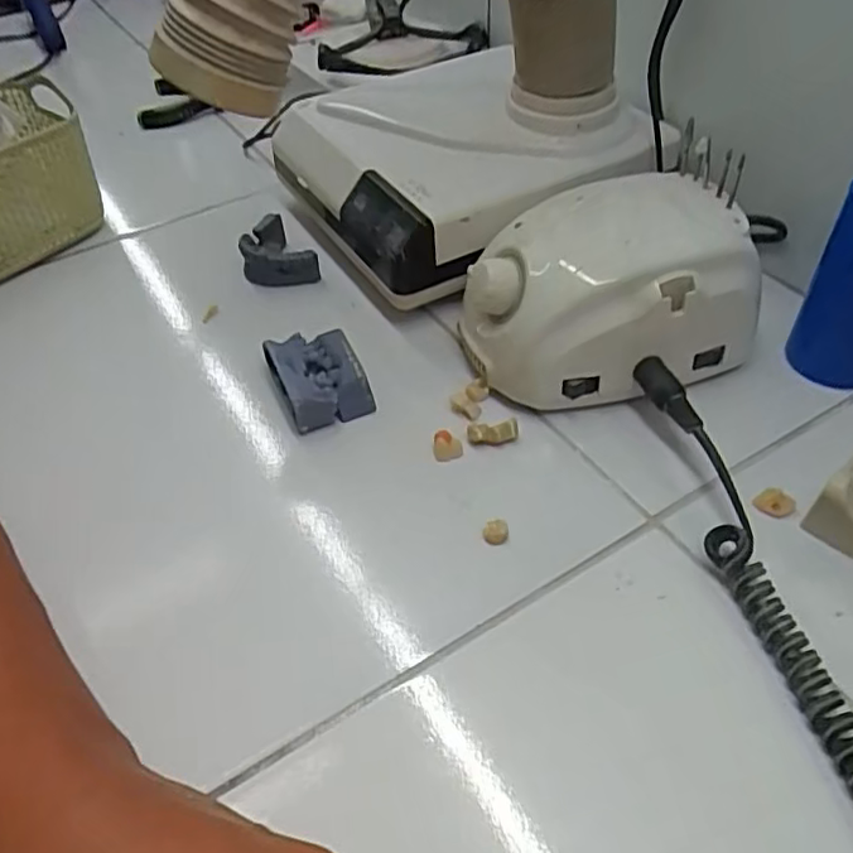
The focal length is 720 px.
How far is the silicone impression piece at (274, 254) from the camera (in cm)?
49.2
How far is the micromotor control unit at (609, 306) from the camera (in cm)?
38.7
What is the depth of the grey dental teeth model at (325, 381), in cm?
39.3
